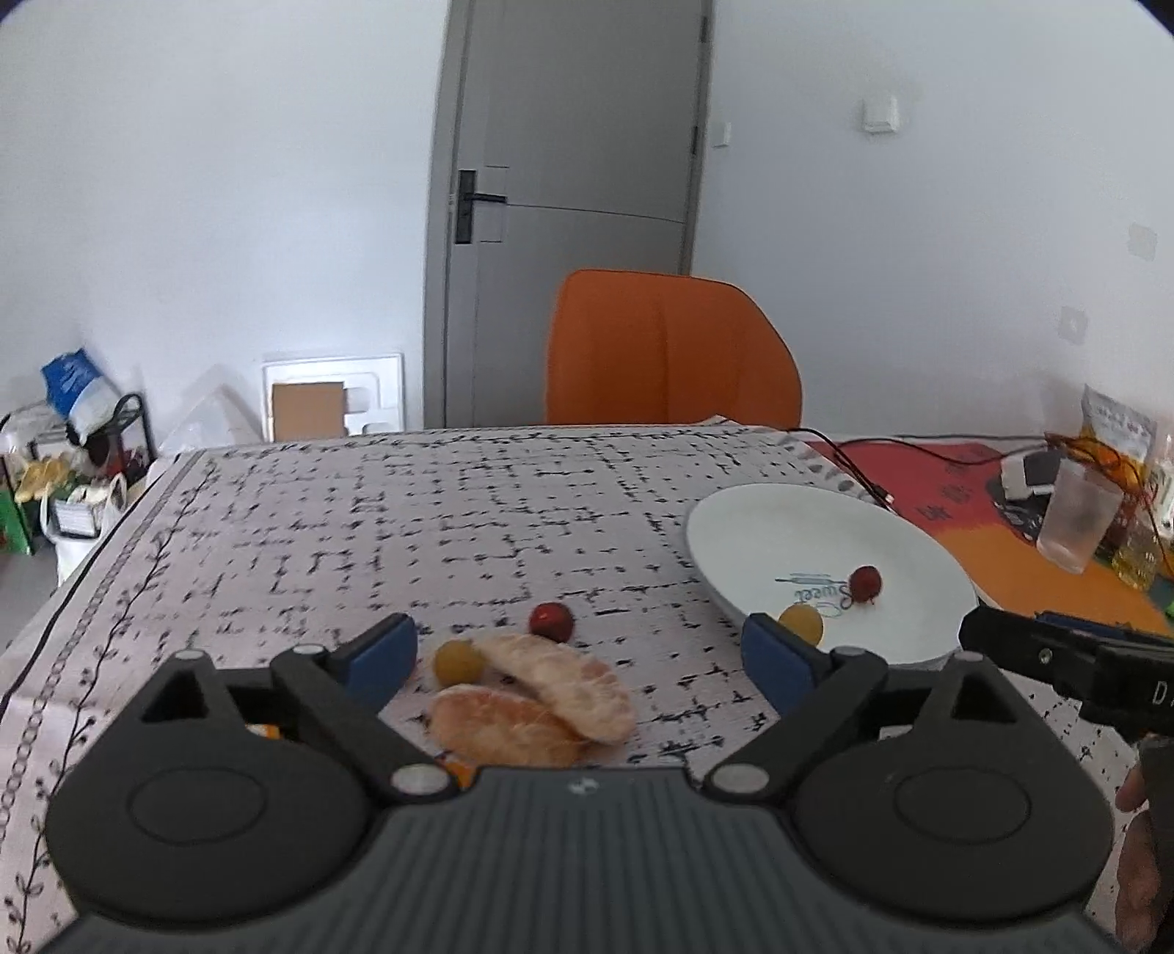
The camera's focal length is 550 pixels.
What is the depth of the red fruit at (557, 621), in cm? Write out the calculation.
True size ≈ 2.3 cm
Edge pixels: (531, 613), (573, 627)
Apparent size = √((573 − 531)² + (627 − 613)²) = 44 px
Distance from the camera = focal length × true size ÷ apparent size = 550 × 2.3 ÷ 44 = 28.8 cm
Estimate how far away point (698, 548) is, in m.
0.323
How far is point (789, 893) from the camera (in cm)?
3.9
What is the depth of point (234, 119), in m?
1.110
